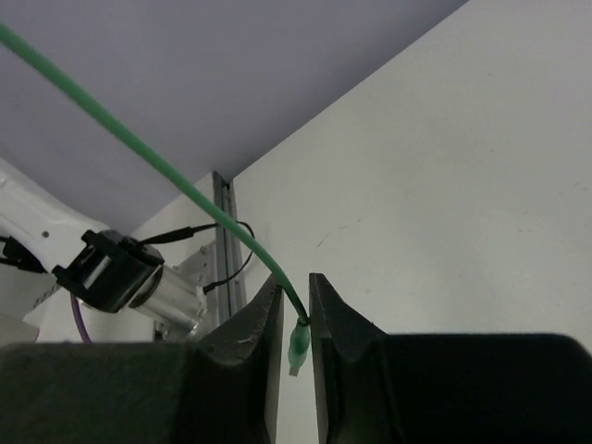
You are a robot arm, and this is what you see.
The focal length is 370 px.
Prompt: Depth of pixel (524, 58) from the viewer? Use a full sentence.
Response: In this image, the depth of pixel (524, 58) is roughly 40.8 cm.

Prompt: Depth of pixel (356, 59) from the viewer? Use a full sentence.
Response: In this image, the depth of pixel (356, 59) is roughly 60.2 cm.

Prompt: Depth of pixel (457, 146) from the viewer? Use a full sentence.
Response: In this image, the depth of pixel (457, 146) is roughly 39.3 cm.

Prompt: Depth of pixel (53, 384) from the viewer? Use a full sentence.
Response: In this image, the depth of pixel (53, 384) is roughly 3.2 cm.

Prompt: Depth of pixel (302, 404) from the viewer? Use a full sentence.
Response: In this image, the depth of pixel (302, 404) is roughly 32.7 cm.

